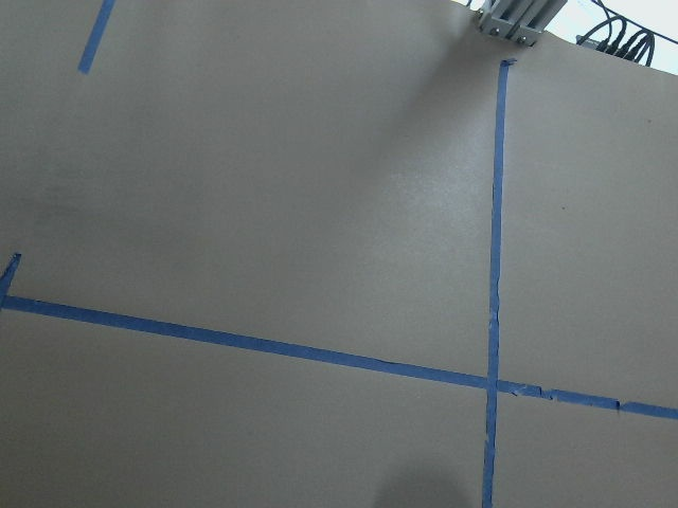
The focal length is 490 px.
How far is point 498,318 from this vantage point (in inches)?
17.57

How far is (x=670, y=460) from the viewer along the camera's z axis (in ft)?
1.456

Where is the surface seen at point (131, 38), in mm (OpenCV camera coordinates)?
(-187, -197, 444)

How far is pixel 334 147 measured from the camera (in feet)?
1.502

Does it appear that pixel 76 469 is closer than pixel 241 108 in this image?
Yes

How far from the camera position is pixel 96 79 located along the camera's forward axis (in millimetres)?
426

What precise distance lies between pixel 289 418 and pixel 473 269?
8.28 inches

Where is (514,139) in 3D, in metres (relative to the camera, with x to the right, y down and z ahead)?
(0.180, -0.121, 0.506)

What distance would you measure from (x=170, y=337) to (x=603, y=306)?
396 millimetres

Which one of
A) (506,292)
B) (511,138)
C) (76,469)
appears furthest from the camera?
(511,138)

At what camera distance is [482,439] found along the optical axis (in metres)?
0.412

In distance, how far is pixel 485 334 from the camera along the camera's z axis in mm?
439

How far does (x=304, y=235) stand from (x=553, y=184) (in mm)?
265

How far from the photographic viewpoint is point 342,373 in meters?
0.402

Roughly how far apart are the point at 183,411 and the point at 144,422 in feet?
0.092

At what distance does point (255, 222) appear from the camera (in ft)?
1.382

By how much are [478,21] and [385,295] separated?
332mm

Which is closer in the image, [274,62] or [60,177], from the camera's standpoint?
[60,177]

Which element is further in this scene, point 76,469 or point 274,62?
point 274,62

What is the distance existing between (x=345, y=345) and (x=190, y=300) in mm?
131

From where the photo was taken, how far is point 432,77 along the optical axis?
0.506 metres

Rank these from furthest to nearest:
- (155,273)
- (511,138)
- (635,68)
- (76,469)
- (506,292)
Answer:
(635,68) > (511,138) > (506,292) > (155,273) > (76,469)

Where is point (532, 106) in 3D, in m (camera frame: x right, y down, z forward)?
(0.205, -0.160, 0.524)
